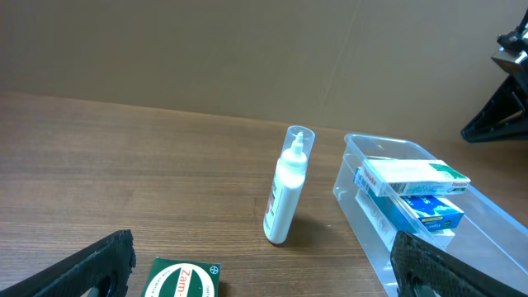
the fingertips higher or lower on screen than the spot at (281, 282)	higher
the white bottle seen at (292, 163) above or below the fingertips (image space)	above
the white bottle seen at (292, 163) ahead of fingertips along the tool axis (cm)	17.1
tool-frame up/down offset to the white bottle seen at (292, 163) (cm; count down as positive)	6.3
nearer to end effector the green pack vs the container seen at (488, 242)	green pack
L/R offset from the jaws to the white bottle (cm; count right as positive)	2.9
